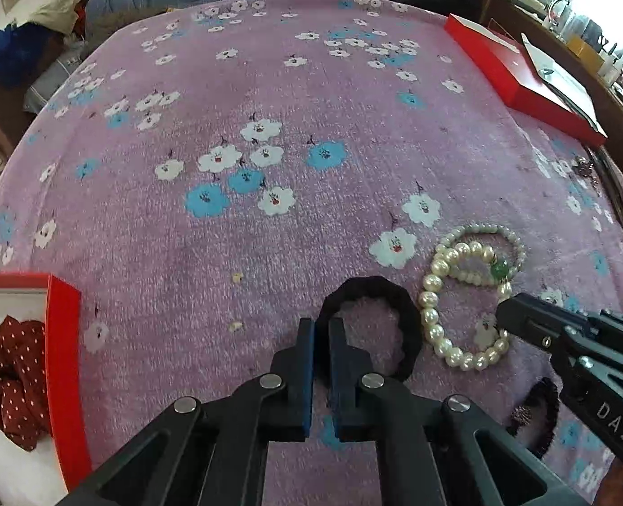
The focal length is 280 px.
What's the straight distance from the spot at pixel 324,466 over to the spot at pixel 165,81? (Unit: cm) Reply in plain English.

32.0cm or so.

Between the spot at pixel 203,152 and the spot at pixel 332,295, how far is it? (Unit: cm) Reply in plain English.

It comes to 12.5cm.

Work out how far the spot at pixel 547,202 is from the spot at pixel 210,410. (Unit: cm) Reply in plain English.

I'd say 27.2cm.

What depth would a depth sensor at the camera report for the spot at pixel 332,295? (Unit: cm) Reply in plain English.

Looks like 13.1cm.

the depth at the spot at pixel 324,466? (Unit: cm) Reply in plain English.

Around 10.0cm.

